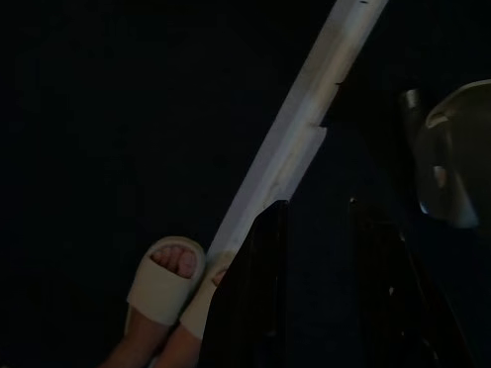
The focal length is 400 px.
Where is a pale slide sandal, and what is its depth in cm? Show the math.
Pixel: (158, 293)
Edges: (147, 317), (187, 238)
Span in pixels = √((187 - 147)² + (317 - 238)²) = 89 px
Physical span ≈ 14.5 cm
Depth = focal length × physical span / span in pixels = 400 × 14.5 / 89 = 65.2 cm
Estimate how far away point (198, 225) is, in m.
0.659
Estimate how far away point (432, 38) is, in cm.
56.4
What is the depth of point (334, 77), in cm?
61.4
